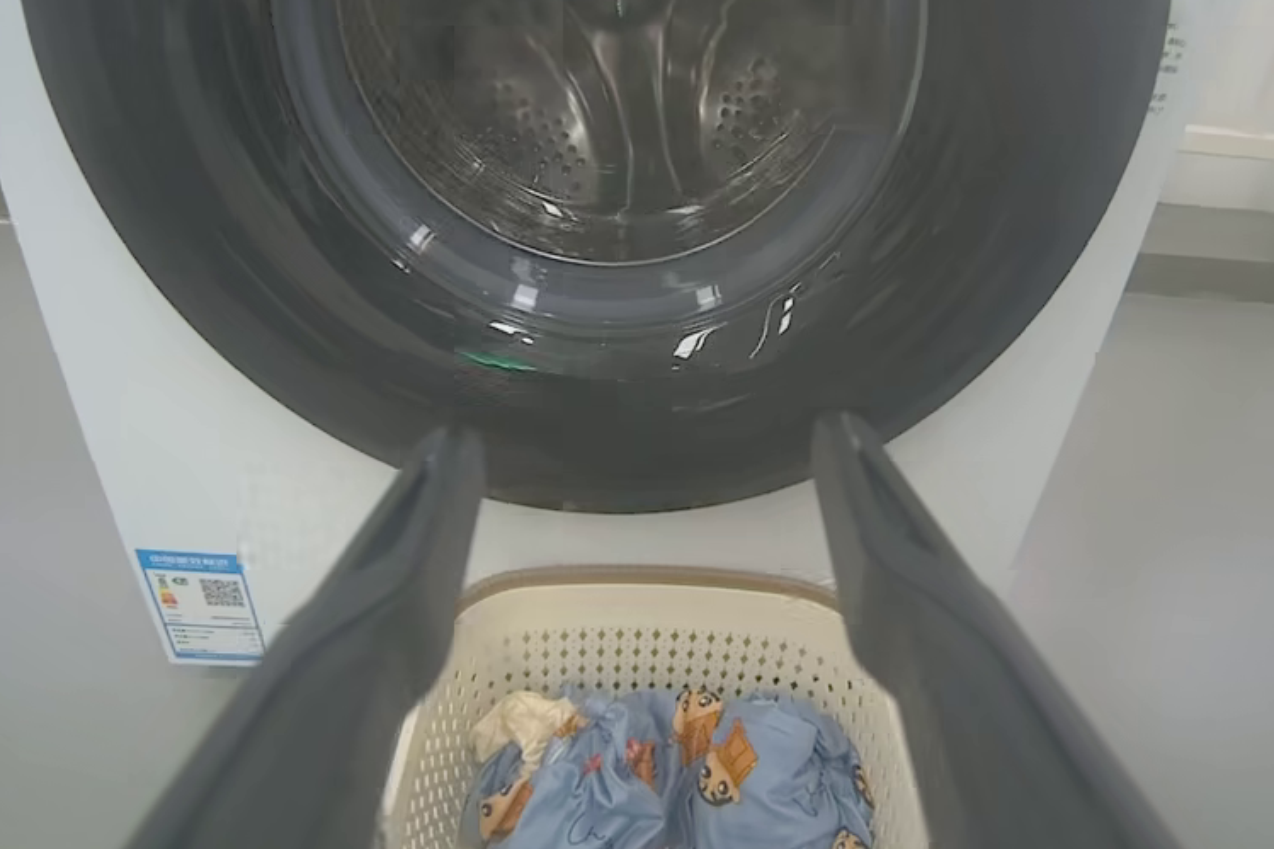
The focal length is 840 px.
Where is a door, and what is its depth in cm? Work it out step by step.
Pixel: (1046, 126)
Opposite edges: (53, 105), (1150, 105)
Size in the image = 1150 - 53 = 1097 px
Real size ≈ 48.7 cm
Depth = focal length × real size / size in the image = 840 × 48.7 / 1097 = 37.3 cm
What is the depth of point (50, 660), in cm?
61.8
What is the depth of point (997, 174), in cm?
38.9
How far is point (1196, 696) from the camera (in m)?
0.68
